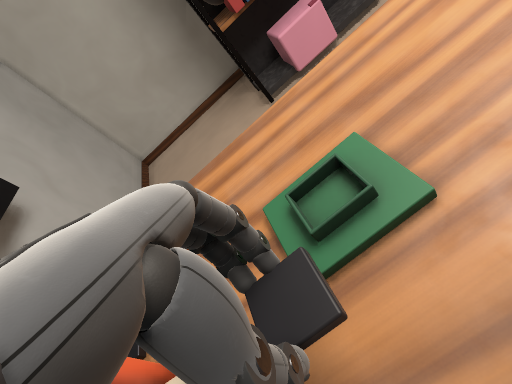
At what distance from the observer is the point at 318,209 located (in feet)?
0.912

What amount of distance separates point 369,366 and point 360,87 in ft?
0.982

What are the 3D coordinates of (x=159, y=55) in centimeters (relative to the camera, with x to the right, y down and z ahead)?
(-84.3, -119.2, 253.3)

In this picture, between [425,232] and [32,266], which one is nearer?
[32,266]

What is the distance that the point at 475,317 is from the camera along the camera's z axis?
17.7cm

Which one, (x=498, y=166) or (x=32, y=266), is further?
(x=498, y=166)

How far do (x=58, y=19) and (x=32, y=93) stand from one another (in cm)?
59.9

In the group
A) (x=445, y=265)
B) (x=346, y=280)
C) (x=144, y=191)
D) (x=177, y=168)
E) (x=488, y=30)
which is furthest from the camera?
(x=177, y=168)

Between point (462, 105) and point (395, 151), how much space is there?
6.7 cm

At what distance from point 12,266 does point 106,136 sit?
10.159 ft

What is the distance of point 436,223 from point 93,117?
3006 millimetres

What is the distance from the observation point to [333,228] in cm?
25.1

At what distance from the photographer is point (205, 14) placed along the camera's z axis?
68.81 inches

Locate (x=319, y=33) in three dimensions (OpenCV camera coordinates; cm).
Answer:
(43.4, -108.3, 198.2)

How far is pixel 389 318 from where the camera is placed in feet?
0.671

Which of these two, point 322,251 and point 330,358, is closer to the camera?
point 330,358

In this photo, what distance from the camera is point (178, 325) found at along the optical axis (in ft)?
0.261

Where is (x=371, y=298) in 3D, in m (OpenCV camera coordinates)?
(0.087, 0.080, 0.219)

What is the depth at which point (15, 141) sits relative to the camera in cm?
177.9

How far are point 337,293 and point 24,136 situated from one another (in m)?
2.305

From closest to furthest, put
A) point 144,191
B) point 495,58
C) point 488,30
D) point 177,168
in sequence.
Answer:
1. point 144,191
2. point 495,58
3. point 488,30
4. point 177,168

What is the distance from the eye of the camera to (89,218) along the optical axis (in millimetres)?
85

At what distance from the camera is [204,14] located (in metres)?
1.746
